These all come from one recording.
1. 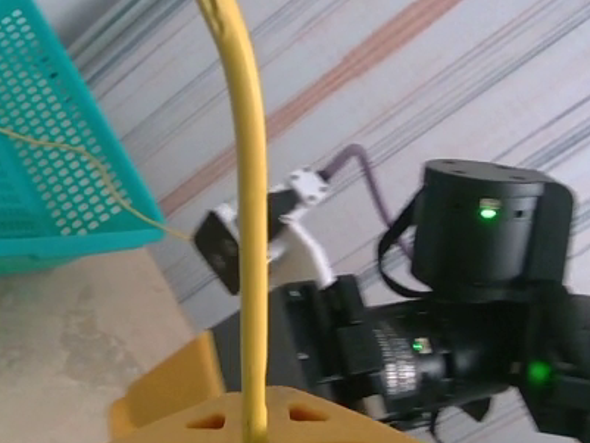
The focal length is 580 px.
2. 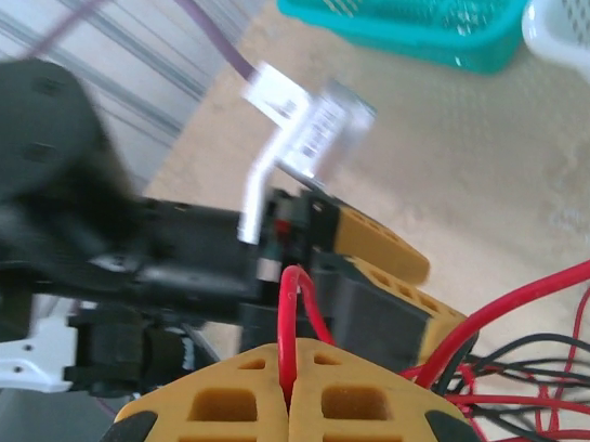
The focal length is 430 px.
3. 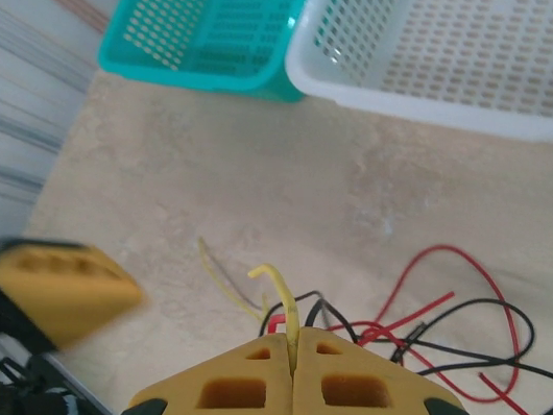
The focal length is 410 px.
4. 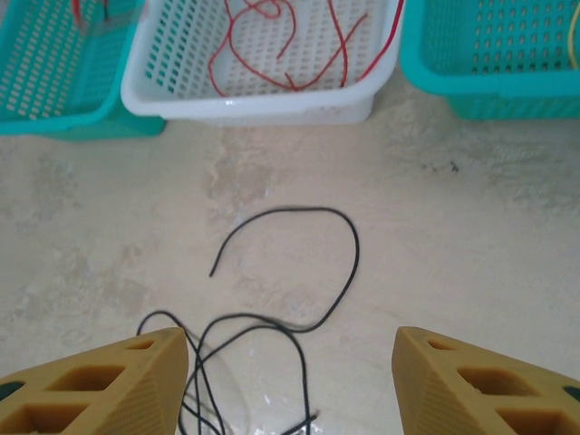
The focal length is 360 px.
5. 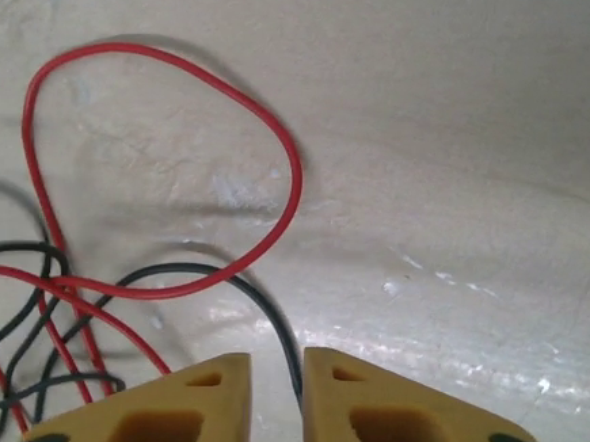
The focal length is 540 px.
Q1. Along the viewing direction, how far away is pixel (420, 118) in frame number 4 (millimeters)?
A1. 339

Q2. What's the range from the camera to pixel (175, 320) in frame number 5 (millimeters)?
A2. 195

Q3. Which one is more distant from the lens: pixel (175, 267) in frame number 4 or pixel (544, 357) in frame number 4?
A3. pixel (175, 267) in frame number 4

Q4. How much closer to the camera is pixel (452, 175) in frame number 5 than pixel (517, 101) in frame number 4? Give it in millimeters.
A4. 112

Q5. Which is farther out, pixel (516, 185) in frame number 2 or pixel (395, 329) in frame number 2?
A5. pixel (516, 185) in frame number 2

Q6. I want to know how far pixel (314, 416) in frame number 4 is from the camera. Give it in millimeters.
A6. 304

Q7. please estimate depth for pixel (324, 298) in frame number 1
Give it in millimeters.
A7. 246

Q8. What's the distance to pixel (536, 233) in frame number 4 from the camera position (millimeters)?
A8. 279

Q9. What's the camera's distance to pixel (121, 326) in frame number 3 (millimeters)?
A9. 505

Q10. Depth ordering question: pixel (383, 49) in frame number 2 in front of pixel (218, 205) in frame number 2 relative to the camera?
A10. yes

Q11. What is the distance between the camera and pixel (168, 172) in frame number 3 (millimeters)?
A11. 532

